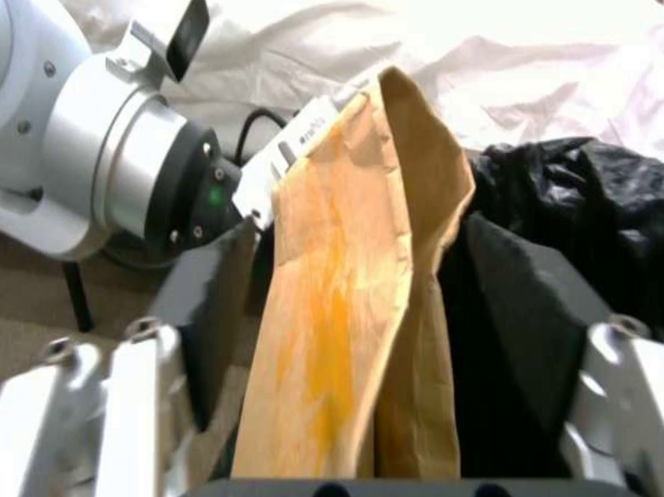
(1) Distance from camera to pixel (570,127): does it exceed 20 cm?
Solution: yes
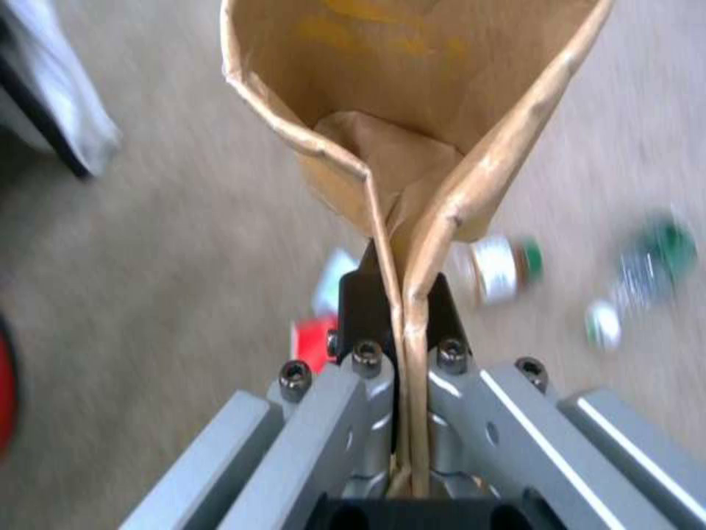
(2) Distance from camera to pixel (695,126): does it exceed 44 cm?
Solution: yes
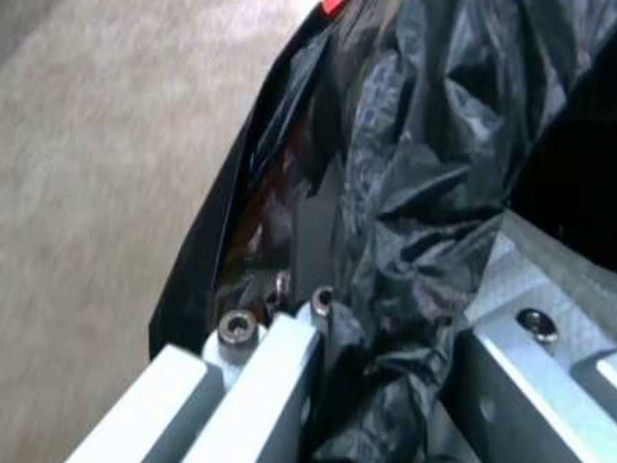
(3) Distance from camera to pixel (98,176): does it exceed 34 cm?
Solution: yes
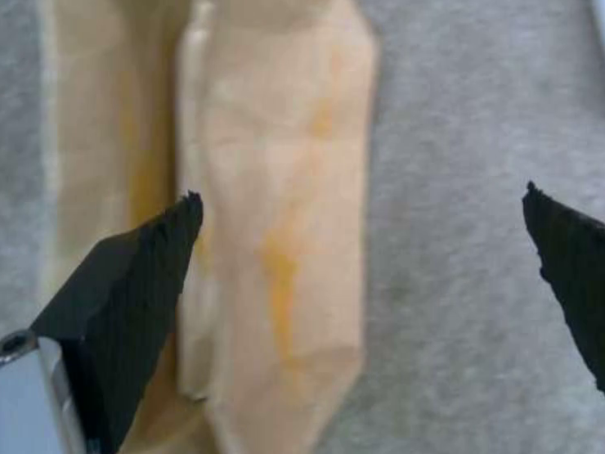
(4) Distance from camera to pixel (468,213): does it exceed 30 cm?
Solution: no
